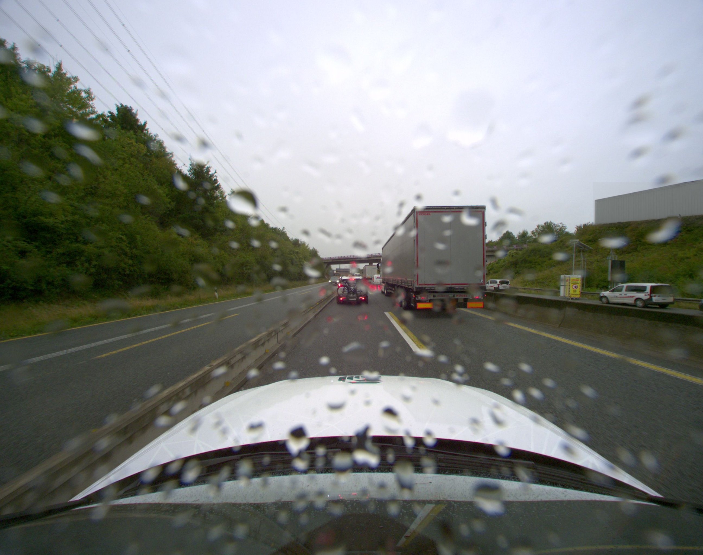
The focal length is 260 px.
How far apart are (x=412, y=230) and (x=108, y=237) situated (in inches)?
573

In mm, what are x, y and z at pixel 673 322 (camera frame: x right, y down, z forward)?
(6164, 895, 5120)

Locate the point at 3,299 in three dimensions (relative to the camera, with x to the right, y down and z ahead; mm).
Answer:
(-12943, 850, 9650)

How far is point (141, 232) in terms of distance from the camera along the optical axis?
15.4 m

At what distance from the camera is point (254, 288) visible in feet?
93.2

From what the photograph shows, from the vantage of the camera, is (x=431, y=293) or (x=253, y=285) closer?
(x=431, y=293)

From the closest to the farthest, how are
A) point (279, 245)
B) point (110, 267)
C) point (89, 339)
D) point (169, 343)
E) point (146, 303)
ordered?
1. point (169, 343)
2. point (89, 339)
3. point (146, 303)
4. point (110, 267)
5. point (279, 245)

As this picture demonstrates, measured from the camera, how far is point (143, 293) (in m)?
15.4

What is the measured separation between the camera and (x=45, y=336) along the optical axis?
275 inches

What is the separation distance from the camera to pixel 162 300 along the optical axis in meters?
15.9

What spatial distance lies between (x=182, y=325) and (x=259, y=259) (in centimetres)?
2797

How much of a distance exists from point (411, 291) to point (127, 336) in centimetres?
836

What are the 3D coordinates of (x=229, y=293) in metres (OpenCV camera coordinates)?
(-10.19, 1.38, 21.17)

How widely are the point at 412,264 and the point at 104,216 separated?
642 inches

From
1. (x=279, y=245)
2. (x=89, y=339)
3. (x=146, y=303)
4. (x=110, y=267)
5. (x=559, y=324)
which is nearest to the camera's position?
(x=89, y=339)

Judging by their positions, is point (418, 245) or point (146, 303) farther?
point (146, 303)

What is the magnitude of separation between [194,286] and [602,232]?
2163 inches

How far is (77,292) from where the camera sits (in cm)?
1242

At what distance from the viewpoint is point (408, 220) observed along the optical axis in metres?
9.22

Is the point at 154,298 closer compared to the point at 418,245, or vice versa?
the point at 418,245

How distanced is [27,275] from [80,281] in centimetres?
279

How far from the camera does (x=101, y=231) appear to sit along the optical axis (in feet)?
42.4

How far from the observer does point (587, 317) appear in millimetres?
6980
